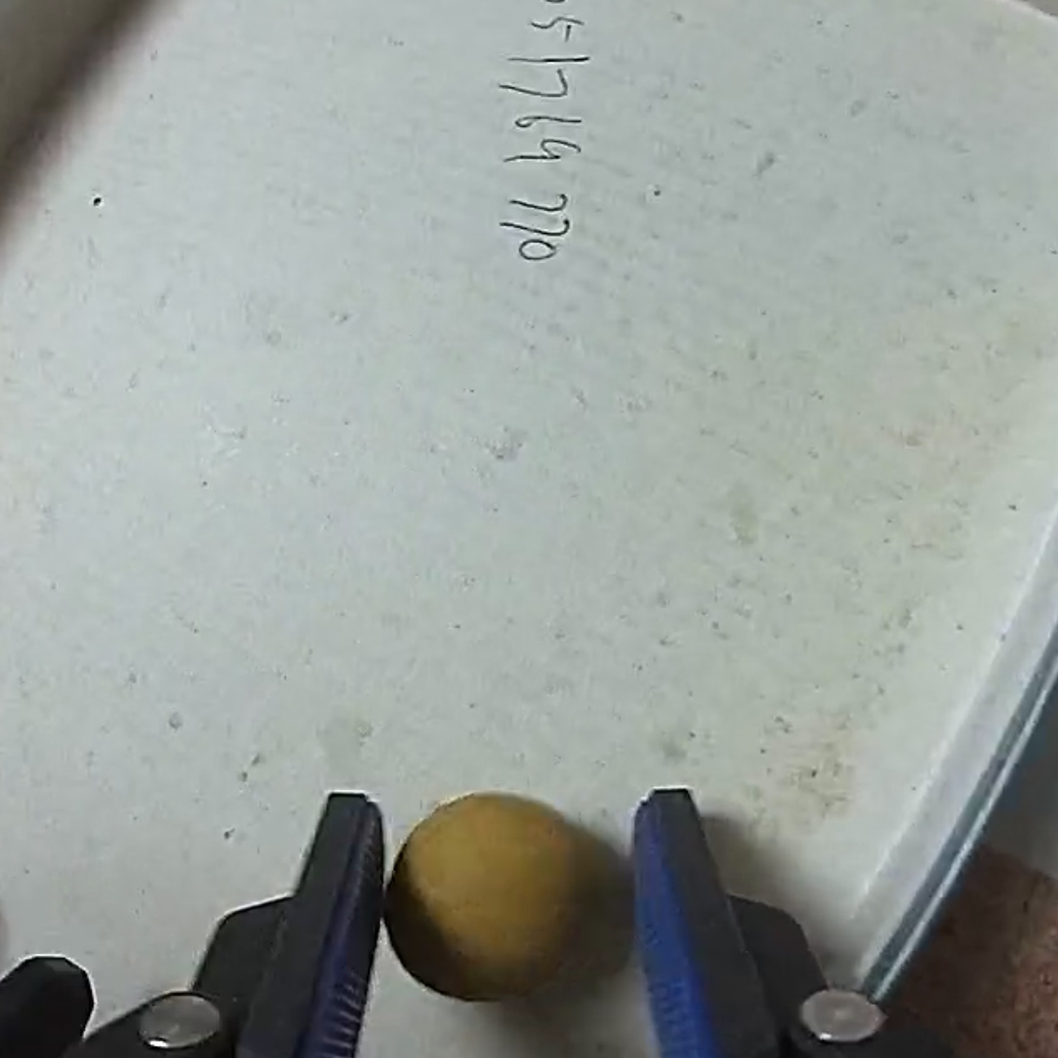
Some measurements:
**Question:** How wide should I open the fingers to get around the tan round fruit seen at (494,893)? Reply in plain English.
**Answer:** 0.9 inches

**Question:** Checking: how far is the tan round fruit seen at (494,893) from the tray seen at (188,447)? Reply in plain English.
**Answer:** Estimated: 3.3 inches.

